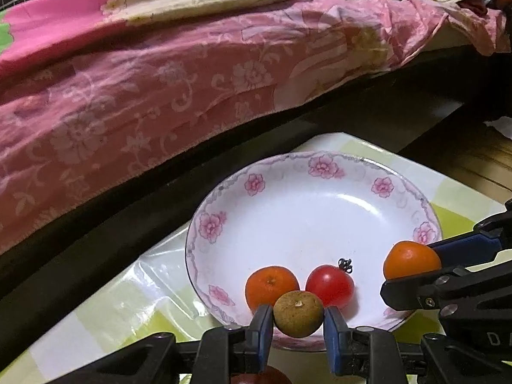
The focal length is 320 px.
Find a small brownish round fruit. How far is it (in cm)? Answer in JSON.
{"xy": [297, 313], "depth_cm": 15.0}
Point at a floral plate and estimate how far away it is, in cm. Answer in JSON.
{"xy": [398, 193], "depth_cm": 25.0}
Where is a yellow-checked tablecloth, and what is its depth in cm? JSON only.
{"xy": [93, 318], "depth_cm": 20.4}
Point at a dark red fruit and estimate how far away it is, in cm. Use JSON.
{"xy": [261, 382], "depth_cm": 14.9}
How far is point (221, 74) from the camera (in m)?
0.249
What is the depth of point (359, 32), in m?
0.336
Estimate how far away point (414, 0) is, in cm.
45.8
